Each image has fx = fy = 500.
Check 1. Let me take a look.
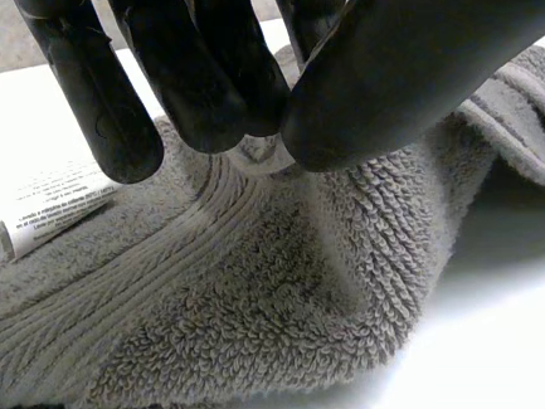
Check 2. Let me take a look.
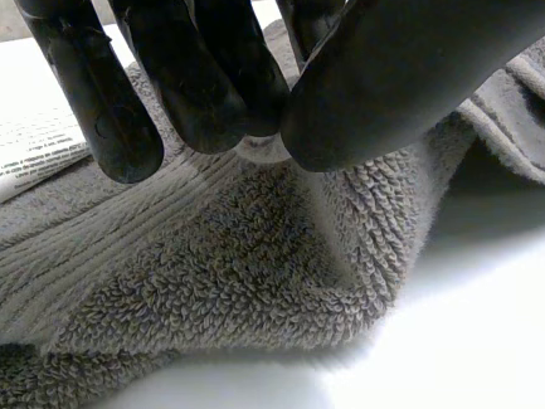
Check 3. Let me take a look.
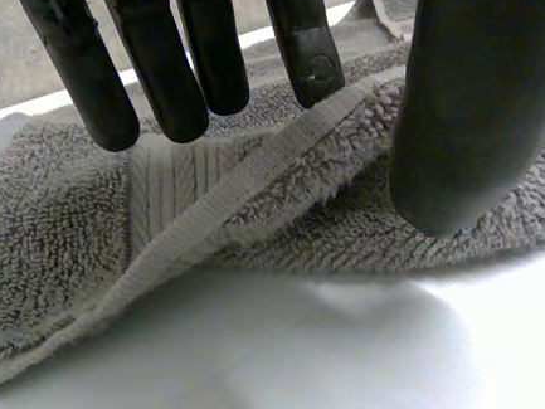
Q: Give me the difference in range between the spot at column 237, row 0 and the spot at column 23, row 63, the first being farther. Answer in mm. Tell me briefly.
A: 112 mm farther.
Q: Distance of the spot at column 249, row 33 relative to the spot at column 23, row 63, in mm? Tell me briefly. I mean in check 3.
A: They're about 295 mm apart.
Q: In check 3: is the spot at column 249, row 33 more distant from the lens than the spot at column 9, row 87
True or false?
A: True.
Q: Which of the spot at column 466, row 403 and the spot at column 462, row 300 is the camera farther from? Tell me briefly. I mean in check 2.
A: It's the spot at column 462, row 300.
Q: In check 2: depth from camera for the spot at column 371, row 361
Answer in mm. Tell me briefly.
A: About 161 mm from the camera.
